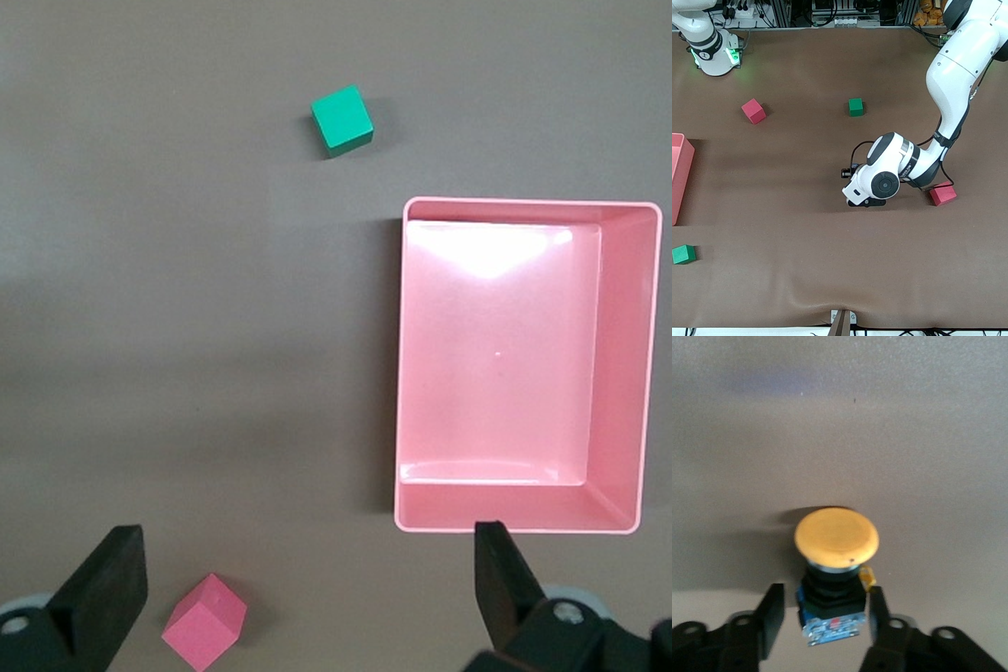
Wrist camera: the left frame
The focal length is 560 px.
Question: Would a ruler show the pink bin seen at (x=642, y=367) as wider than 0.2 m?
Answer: yes

